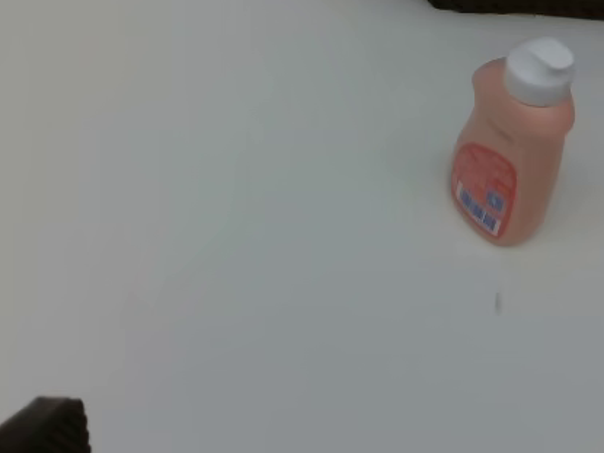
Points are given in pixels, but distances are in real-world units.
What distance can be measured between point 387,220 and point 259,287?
0.236ft

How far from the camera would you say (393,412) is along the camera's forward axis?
0.373 m

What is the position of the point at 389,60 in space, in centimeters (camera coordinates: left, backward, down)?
(-4.9, -48.9, -9.3)

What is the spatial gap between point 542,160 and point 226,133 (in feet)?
0.559

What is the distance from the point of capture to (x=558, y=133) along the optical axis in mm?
348

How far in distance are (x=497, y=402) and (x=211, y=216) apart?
0.523ft

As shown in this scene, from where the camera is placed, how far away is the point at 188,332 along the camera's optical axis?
39.4cm

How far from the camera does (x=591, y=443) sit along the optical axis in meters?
0.366

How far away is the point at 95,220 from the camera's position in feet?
1.400

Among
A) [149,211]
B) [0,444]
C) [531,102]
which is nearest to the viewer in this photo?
[0,444]

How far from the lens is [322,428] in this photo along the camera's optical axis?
1.211 ft

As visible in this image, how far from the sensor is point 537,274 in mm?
413

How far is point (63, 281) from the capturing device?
408 mm

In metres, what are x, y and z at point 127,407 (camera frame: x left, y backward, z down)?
(0.072, -0.375, 0.074)

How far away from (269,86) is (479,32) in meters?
0.128

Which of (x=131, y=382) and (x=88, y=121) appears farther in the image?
(x=88, y=121)

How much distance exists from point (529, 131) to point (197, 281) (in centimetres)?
16.4

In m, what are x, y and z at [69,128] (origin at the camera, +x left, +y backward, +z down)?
(0.117, -0.458, -0.050)

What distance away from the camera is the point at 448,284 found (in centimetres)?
40.9

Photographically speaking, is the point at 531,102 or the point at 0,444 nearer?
the point at 0,444

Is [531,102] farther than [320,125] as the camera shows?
No

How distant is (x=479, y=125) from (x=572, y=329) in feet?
0.341

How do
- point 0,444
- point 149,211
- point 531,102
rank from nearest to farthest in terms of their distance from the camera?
point 0,444 < point 531,102 < point 149,211
